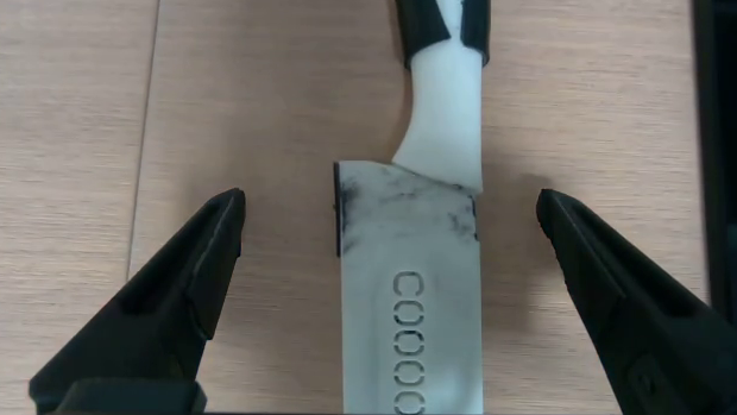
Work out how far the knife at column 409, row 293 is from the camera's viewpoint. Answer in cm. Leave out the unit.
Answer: 11.8
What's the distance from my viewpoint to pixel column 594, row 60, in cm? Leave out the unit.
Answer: 15.3
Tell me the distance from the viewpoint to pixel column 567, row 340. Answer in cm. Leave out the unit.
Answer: 13.5
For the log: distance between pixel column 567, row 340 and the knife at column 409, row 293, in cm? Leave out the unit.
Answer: 6.3
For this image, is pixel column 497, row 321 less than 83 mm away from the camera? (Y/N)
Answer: N
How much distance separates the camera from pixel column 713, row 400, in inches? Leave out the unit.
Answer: 2.5
